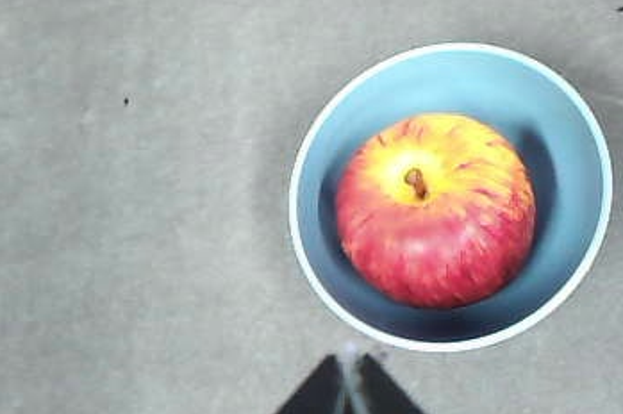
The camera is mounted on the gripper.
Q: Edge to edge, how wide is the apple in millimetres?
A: 73
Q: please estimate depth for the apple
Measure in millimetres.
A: 285
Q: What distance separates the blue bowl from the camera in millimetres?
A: 310
